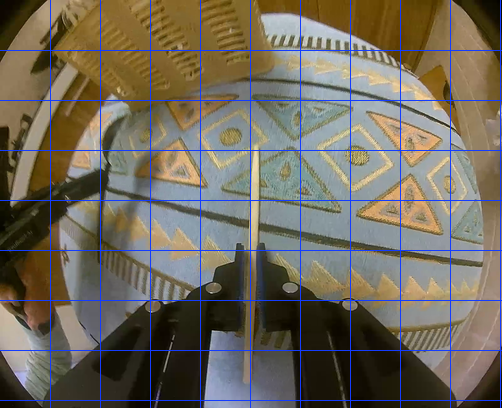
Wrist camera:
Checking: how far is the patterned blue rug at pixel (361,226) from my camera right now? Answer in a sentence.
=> The patterned blue rug at pixel (361,226) sits about 12.1 centimeters away.
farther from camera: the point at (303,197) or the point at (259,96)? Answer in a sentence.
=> The point at (259,96) sits farther back.
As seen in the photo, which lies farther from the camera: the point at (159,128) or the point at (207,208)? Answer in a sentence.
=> I'd go with the point at (159,128).
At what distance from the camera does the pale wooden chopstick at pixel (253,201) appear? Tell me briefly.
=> Roughly 14.1 centimeters from the viewpoint.
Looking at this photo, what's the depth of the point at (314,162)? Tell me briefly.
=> About 13.5 centimeters from the camera.
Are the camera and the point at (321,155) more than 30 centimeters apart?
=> No
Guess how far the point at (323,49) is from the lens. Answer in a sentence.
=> It's roughly 14.8 centimeters from the lens.
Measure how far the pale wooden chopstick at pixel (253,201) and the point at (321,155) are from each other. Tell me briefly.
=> About 6.2 centimeters apart.
